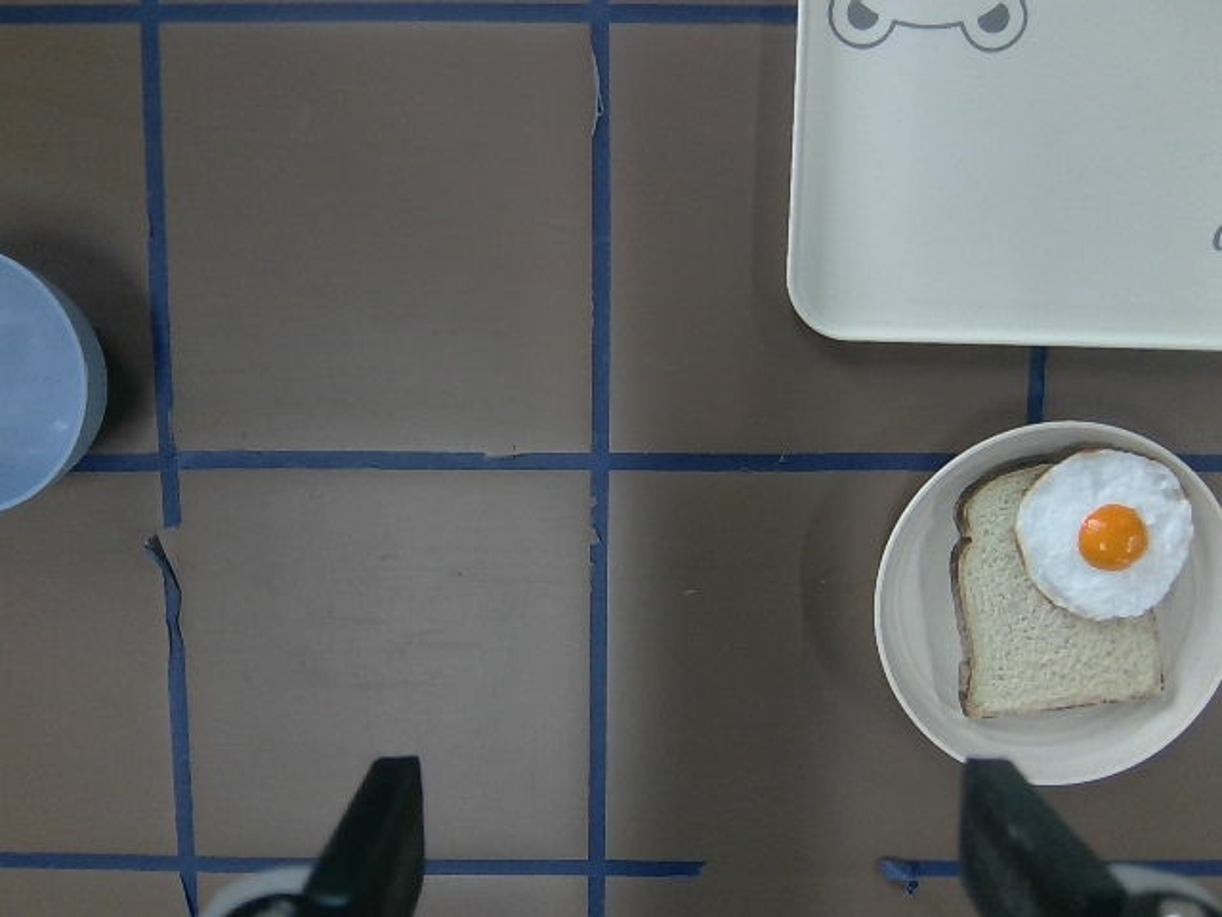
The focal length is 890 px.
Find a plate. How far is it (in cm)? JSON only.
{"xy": [1089, 744], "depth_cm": 48.9}
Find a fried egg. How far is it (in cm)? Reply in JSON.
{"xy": [1104, 516], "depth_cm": 46.4}
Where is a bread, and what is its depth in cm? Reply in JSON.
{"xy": [1037, 658], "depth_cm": 48.1}
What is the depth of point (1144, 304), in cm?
47.9
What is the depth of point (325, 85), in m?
0.47
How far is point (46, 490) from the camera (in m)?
0.49
